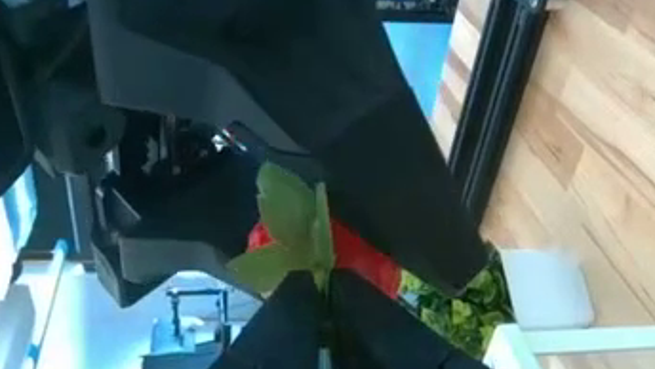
<question>As seen in the photo, which lies farther from the camera: the point at (x=208, y=153) or the point at (x=218, y=31)?</question>
<answer>The point at (x=208, y=153)</answer>
<question>Quick sanity check: the point at (x=59, y=341) more than 7000 millimetres out from the camera?</question>
<answer>No</answer>
<question>Is the camera closer to the point at (x=187, y=320) than to the point at (x=200, y=38)?</question>
<answer>No</answer>
